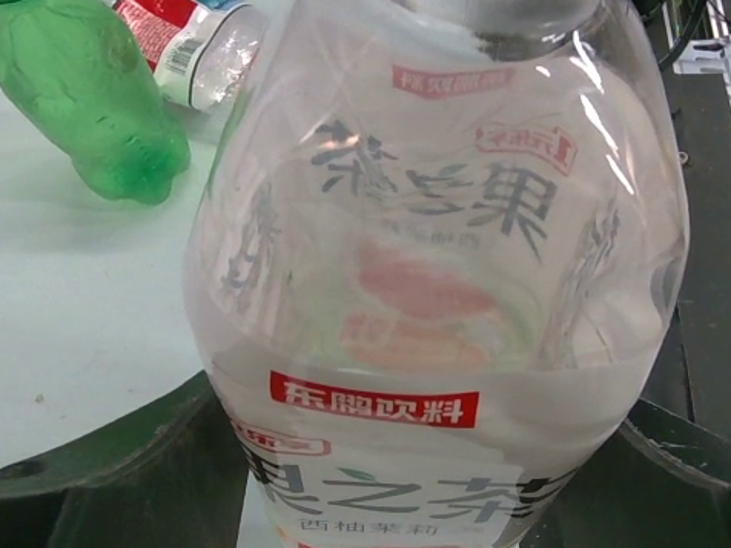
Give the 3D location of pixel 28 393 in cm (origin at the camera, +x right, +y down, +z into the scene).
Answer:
(-17.6, 6.3, 32.4)

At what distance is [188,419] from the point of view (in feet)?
0.327

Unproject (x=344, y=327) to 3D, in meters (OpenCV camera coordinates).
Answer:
(-0.003, 0.007, 0.080)

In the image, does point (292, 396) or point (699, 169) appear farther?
point (699, 169)

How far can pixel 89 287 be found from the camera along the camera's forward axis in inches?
13.63

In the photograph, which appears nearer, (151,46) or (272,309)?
(272,309)

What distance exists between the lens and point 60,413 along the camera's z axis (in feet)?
1.047

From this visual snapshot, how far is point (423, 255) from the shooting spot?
86mm

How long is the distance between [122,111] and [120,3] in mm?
110

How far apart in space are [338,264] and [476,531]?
2.75 inches

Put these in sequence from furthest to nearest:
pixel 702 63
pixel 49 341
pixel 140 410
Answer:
pixel 702 63 > pixel 49 341 > pixel 140 410

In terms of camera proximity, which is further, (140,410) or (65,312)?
(65,312)

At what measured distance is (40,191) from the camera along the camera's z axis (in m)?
0.372

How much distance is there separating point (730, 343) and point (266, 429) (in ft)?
1.007

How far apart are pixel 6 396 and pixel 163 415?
0.274 m

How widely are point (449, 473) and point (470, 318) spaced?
30 millimetres

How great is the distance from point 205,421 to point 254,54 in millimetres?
303

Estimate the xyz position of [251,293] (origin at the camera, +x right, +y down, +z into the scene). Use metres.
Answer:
(-0.015, 0.003, 0.083)

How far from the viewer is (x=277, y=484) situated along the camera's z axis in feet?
0.359

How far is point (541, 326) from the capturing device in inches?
3.26

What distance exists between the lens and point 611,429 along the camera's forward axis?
93mm

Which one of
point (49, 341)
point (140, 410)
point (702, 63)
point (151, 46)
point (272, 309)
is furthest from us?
point (702, 63)

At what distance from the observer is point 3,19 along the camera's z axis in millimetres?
246
